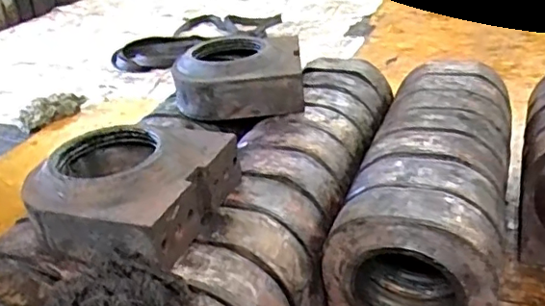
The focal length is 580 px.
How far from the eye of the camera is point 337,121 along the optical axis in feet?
4.259

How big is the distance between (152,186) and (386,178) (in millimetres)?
409

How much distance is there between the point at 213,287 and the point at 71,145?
15.39 inches

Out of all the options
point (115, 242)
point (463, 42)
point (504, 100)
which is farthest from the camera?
point (463, 42)

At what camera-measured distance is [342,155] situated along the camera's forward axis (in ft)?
4.005

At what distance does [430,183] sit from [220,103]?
52.1 centimetres

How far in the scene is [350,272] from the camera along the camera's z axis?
0.974 metres

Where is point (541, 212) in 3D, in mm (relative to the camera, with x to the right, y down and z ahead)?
(536, 118, 1149)

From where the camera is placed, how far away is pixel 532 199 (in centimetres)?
116.6

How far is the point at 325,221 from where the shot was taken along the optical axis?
3.540ft

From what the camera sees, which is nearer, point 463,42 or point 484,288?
point 484,288

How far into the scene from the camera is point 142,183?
2.944 feet

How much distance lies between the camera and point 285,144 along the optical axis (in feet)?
3.816

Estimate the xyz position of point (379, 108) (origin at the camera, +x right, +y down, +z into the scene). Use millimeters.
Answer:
(271, -113, 1454)

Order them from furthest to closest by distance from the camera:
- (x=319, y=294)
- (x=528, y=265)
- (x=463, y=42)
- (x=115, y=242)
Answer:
(x=463, y=42) > (x=528, y=265) > (x=319, y=294) > (x=115, y=242)

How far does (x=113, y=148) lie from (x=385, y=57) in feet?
5.488

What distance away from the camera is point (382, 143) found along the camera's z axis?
1.166 metres

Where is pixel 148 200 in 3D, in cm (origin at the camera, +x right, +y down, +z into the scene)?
(-18.5, 7.1, 86.4)

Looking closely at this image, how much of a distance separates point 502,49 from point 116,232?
2.066m

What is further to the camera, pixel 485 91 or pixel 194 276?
pixel 485 91

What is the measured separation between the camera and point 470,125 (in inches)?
45.86

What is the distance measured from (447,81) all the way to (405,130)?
0.268 metres
